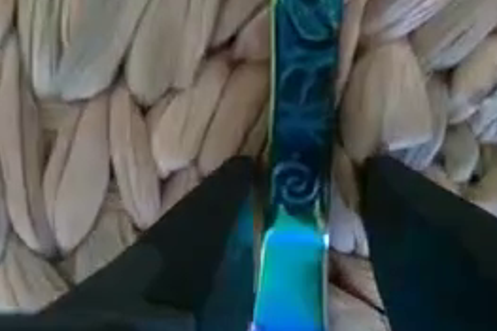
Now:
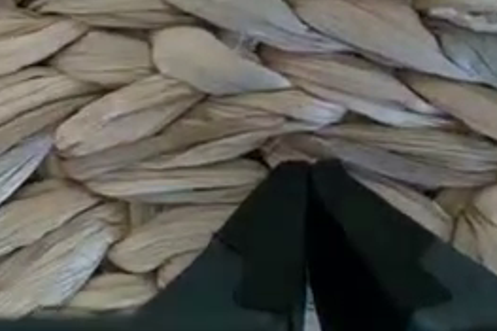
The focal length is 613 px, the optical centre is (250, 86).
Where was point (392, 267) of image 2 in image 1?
on the gripper
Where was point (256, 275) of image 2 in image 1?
on the gripper
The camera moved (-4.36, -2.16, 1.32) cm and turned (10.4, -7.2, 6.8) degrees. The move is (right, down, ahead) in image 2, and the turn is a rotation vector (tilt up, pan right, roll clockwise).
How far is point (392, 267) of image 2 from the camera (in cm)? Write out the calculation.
In image 1: it moves with the camera, so can't triangulate
Depth ≈ 6.7 cm
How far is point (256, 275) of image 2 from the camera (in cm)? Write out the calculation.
In image 1: it moves with the camera, so can't triangulate
Depth ≈ 6.4 cm
